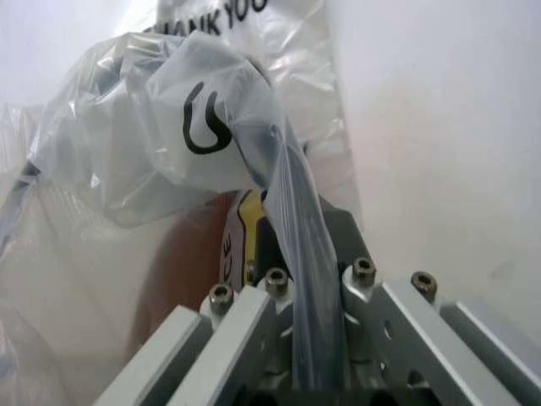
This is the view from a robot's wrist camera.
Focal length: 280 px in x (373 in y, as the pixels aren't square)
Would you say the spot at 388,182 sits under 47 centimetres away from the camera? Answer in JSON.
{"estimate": true}
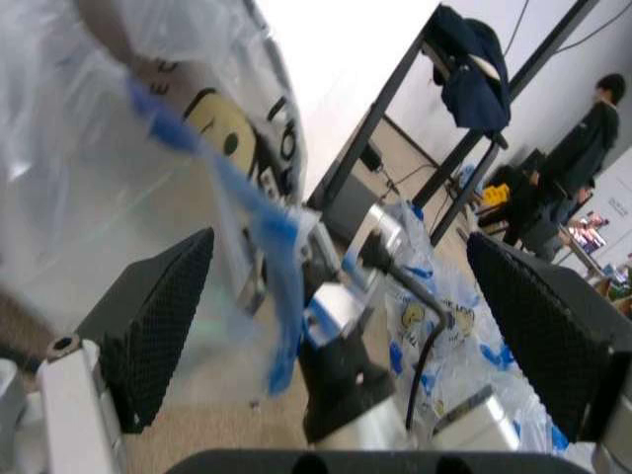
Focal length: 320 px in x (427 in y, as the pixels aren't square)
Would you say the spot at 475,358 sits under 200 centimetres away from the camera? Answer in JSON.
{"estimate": true}
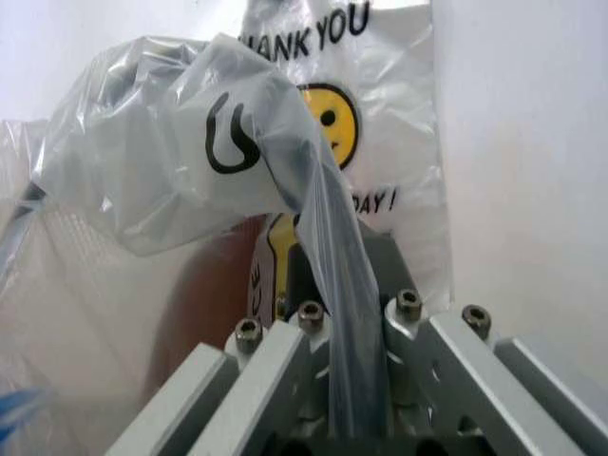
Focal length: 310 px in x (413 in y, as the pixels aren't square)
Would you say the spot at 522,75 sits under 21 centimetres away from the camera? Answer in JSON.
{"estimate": false}
